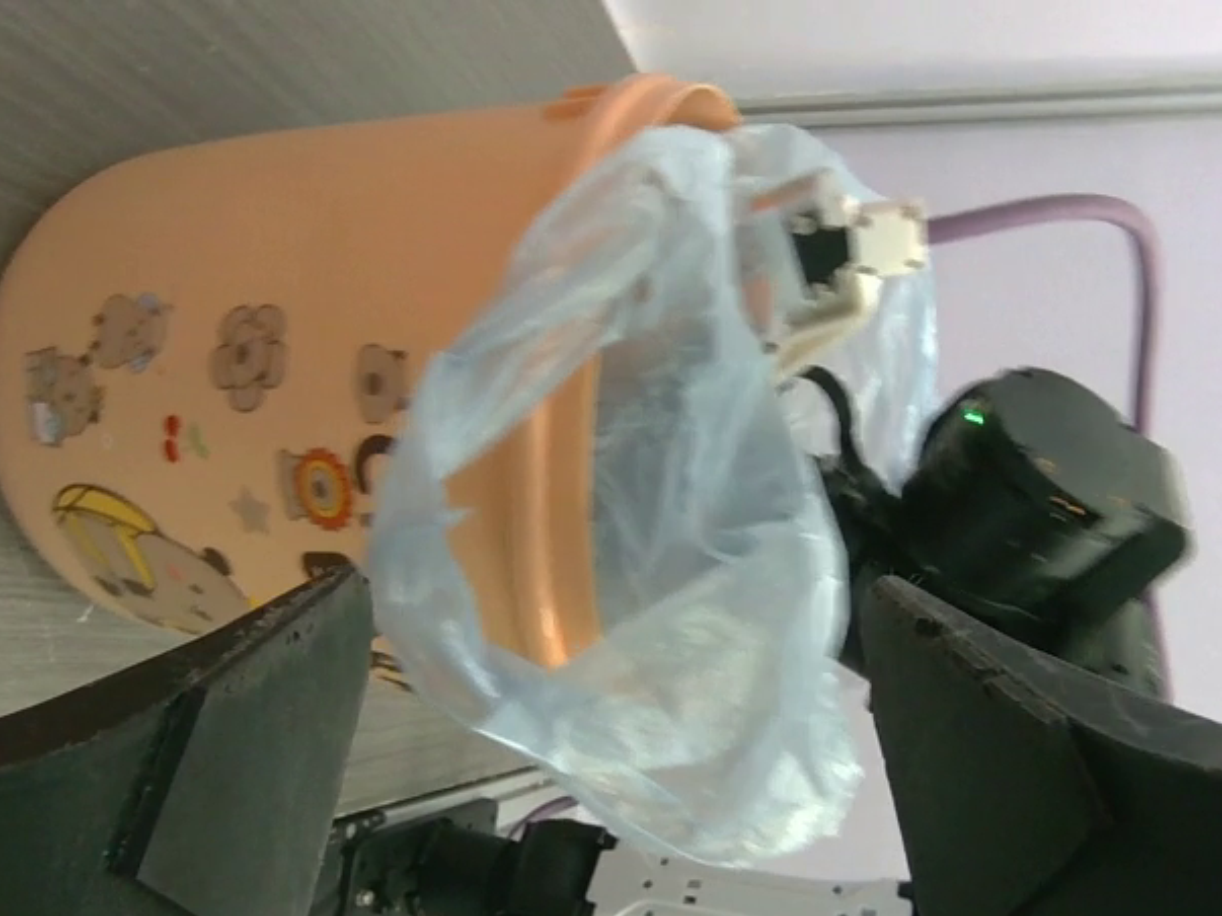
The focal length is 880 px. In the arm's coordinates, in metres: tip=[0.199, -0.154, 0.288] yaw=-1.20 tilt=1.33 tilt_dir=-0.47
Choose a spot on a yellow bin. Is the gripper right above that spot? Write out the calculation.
Yellow bin: pixel (244, 284)
Where the gripper would land: (418, 577)
Gap right in the picture: about 0.077 m (measured in the arm's xy plane; from this camera angle, the point appears left of the landing spot)
Gap up in the picture: about 0.060 m
Picture right, in the arm's axes = (cos(yaw), sin(yaw)) = (cos(-1.20), sin(-1.20)) = (0.362, -0.932)
Picture up, in the arm's axes = (-sin(yaw), cos(yaw)) = (0.932, 0.362)
Move = gap right * picture right + gap up * picture up = 0.077 * (0.362, -0.932) + 0.060 * (0.932, 0.362) = (0.084, -0.050) m
Goal = tip + move = (0.199, -0.154) + (0.084, -0.050) = (0.283, -0.204) m
Distance to move = sqrt(0.084^2 + (-0.050)^2) = 0.098 m
Lined up (within 0.02 m)? 0.098 >= 0.02, so no
